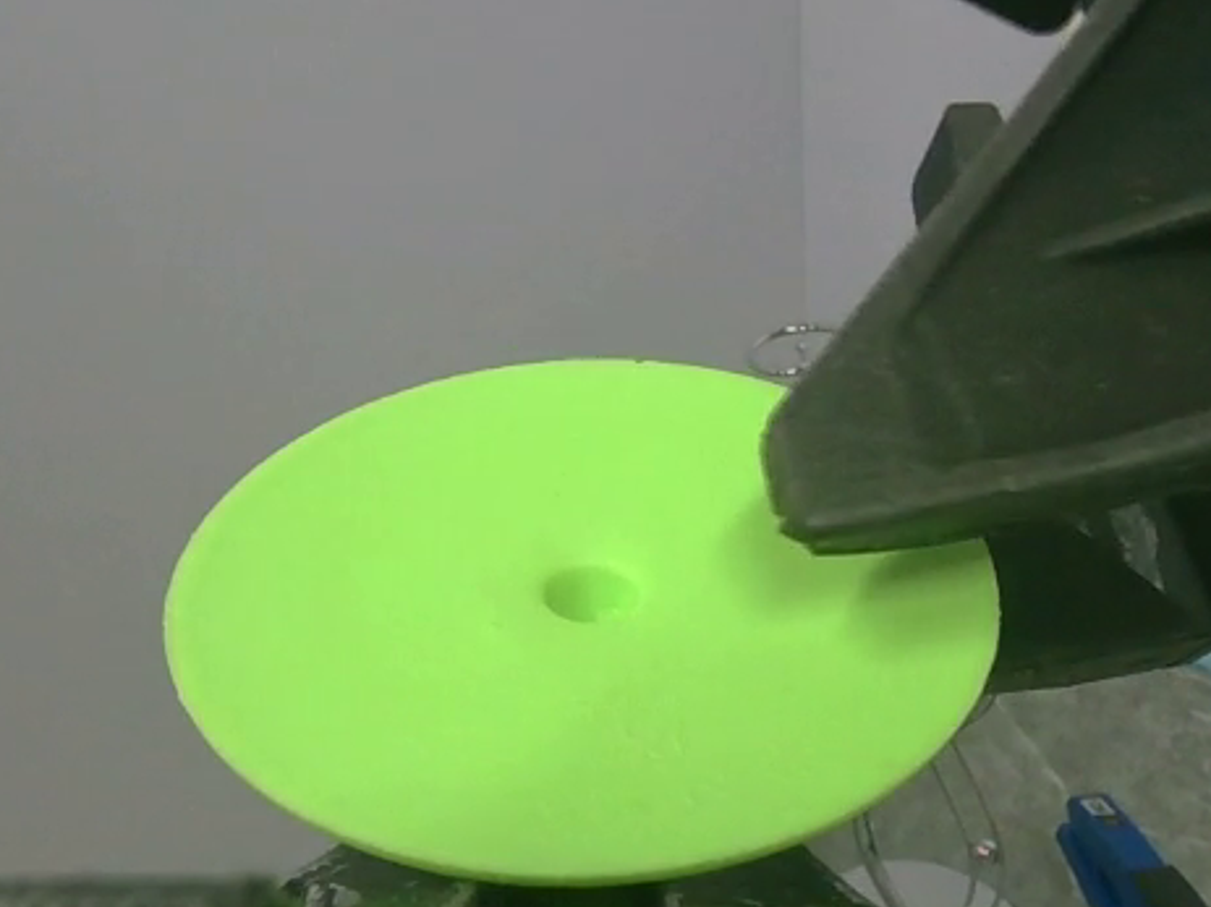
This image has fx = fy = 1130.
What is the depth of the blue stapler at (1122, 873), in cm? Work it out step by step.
Physical size ≈ 5.0 cm
Edge pixels: (1089, 903), (1153, 845)
Apparent size = √((1153 − 1089)² + (903 − 845)²) = 86 px
Depth = focal length × physical size / apparent size = 1130 × 5.0 / 86 = 65.7 cm
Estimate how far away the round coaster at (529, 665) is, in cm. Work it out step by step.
Physical size ≈ 7.2 cm
Edge pixels: (166, 623), (995, 623)
Apparent size = 995 − 166 = 829 px
Depth = focal length × physical size / apparent size = 1130 × 7.2 / 829 = 9.8 cm
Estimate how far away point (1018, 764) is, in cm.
75.4
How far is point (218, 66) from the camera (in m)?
0.546
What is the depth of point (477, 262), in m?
0.699
